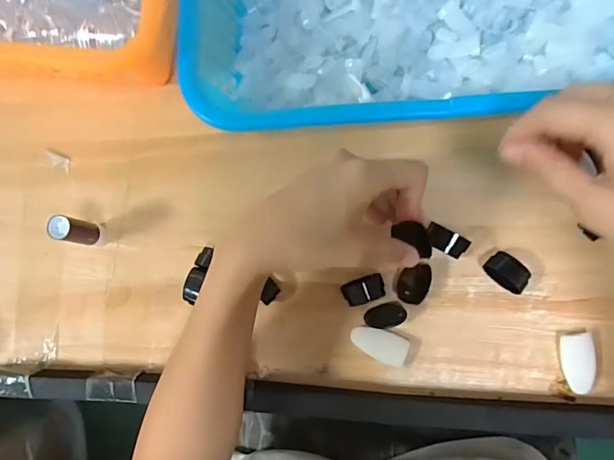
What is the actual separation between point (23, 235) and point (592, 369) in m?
0.506

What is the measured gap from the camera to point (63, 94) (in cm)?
39.2

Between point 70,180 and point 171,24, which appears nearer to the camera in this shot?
point 171,24

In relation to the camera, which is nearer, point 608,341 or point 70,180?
point 608,341

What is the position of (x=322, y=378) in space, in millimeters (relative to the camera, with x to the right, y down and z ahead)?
(12, 126, 364)

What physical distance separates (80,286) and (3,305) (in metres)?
0.080

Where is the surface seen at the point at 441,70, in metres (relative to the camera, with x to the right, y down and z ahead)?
(0.109, -0.130, 0.377)

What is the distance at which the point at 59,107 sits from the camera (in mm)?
399

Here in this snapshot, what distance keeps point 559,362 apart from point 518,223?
0.111 meters

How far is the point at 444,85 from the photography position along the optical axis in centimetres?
37.4

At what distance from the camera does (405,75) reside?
15.03 inches

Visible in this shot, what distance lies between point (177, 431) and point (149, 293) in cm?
13.5

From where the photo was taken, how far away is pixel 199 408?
29.1cm

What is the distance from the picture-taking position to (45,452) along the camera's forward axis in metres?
0.840

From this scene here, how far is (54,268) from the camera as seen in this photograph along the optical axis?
1.286ft

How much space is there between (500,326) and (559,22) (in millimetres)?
239

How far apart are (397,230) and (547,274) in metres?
0.140

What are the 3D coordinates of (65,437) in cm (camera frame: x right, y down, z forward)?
(-52.5, 45.1, 88.4)

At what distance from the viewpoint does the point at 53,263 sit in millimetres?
393

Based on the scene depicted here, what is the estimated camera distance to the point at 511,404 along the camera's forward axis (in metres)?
0.358
